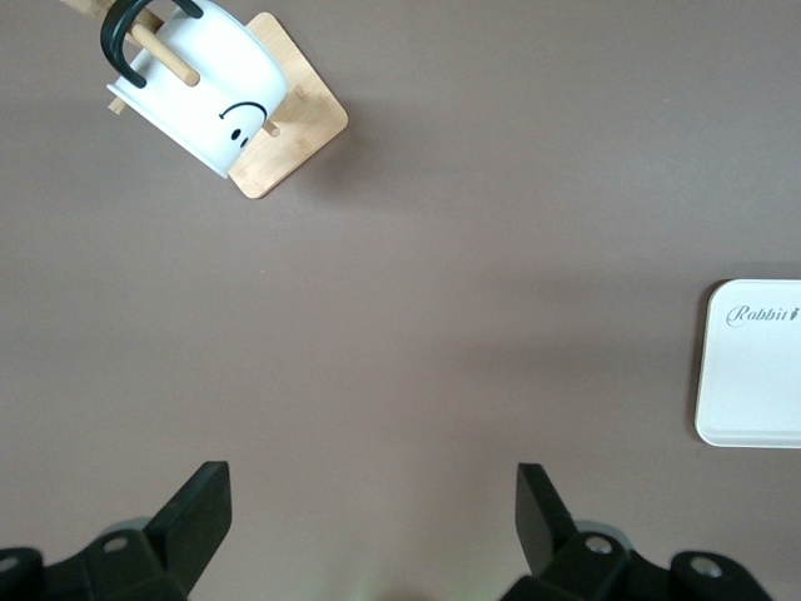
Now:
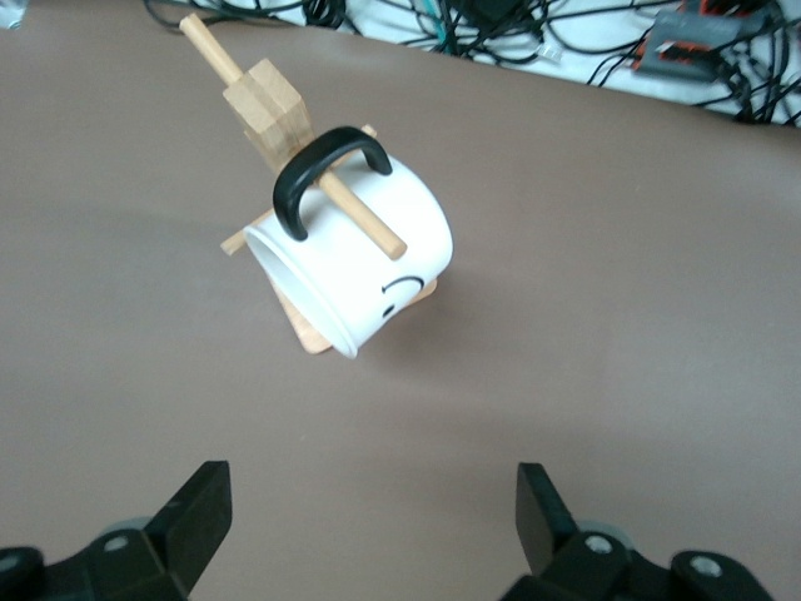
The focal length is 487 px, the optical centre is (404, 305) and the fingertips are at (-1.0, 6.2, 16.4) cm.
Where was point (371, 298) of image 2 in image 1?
[214, 126]
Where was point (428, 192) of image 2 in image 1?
[237, 25]
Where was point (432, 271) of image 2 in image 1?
[266, 96]
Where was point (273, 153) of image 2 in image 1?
[91, 15]
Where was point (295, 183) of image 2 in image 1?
[112, 37]
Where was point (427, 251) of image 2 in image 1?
[253, 78]
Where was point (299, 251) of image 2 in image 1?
[143, 96]
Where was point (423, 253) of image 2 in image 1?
[249, 81]
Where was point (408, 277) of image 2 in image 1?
[241, 103]
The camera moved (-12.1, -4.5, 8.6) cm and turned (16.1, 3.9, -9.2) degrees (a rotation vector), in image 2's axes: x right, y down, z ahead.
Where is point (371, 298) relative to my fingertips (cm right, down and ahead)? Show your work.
Same point in image 1: (214, 126)
Lens distortion: small
With the camera's turn undone = (214, 126) rotated by (-16.1, -3.9, 9.2) degrees = (209, 238)
Parallax in x = 209 − 371 = -162 px
Pixels from centre = 209 − 404 = -195 px
Depth = (focal length × move right − pixels from centre × move ahead) / parallax = (487 × (-12.1) − (-195) × 8.6) / (-162) = (-5892.7 − (-1677)) / (-162) = -4215.7 / (-162) = 26.0 cm
Right of the camera = (x − centre x) × depth / focal length = (371 − 404) × 26.0 / 487 = -1.8 cm
Down from the camera = (y − centre y) × depth / focal length = (298 − 305) × 26.0 / 487 = -0.4 cm
Offset = (right, down, depth) − fingertips = (-1.8, -0.4, 26.0) − (-1.0, 6.2, 16.4) = (-0.8, -6.6, 9.6) cm
Between the fingers? no
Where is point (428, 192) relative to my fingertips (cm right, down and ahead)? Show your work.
Same point in image 1: (237, 25)
Lens distortion: small
With the camera's turn undone = (237, 25) rotated by (-16.1, -3.9, 9.2) degrees = (253, 159)
Parallax in x = 253 − 428 = -175 px
Pixels from centre = 253 − 404 = -151 px
Depth = (focal length × move right − pixels from centre × move ahead) / parallax = (487 × (-12.1) − (-151) × 8.6) / (-175) = (-5892.7 − (-1298.6)) / (-175) = -4594.1 / (-175) = 26.3 cm
Right of the camera = (x − centre x) × depth / focal length = (428 − 404) × 26.3 / 487 = 1.3 cm
Down from the camera = (y − centre y) × depth / focal length = (192 − 305) × 26.3 / 487 = -6.1 cm
Offset = (right, down, depth) − fingertips = (1.3, -6.1, 26.3) − (-1.0, 6.2, 16.4) = (2.3, -12.3, 9.9) cm
Between the fingers? no
